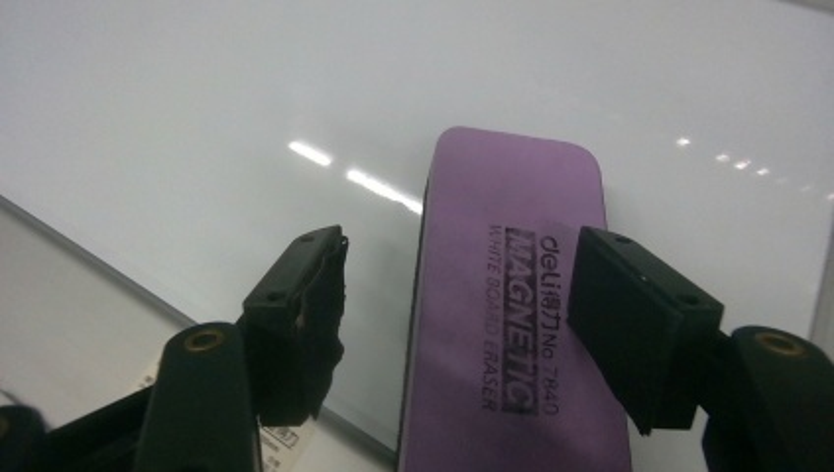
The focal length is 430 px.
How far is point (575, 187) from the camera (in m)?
0.126
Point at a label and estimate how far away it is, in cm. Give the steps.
Location: (522, 280)
Edges: (519, 413), (526, 228)
Size in the image = sqrt((526 - 519)**2 + (413 - 228)**2) = 185 px
Physical size ~ 4.9 cm
Distance from the camera = focal length * physical size / size in the image = 430 * 4.9 / 185 = 11.4 cm
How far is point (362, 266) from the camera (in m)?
0.152
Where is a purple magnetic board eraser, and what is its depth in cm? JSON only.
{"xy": [510, 408], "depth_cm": 10.1}
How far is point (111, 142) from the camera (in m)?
0.178
